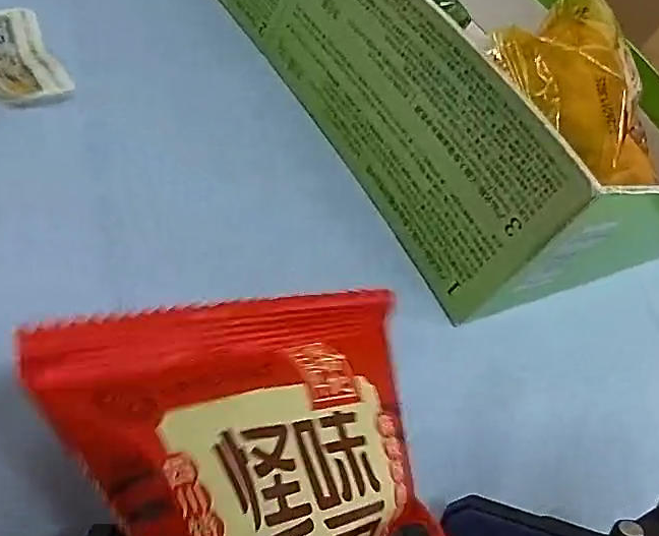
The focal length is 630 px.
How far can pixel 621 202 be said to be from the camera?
175 mm

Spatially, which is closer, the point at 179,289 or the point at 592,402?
the point at 179,289

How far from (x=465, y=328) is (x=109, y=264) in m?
0.116

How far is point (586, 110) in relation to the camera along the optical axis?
0.187 meters

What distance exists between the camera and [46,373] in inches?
3.70

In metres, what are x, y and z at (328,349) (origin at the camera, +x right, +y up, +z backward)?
(0.000, -0.017, -0.127)

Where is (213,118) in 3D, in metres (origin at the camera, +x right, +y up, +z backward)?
(-0.040, 0.053, -0.214)

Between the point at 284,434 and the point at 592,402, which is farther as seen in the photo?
the point at 592,402

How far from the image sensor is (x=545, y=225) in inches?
6.68

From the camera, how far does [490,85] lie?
17.5 centimetres

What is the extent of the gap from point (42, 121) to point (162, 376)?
0.116 meters

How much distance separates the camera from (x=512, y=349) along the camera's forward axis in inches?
8.34

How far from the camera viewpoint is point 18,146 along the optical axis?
0.168 m

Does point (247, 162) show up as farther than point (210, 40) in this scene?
No

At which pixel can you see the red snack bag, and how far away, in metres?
(270, 528), 0.099 metres

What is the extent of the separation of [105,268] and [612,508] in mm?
181

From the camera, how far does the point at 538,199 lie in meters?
0.171

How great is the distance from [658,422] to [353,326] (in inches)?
6.87
